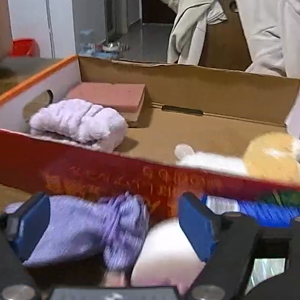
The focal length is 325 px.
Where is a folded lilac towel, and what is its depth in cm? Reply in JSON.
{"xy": [79, 124], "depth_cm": 34.2}
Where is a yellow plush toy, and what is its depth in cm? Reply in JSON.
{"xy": [273, 155], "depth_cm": 24.5}
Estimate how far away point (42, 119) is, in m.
0.352
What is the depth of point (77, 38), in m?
2.908
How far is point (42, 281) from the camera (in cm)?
21.1
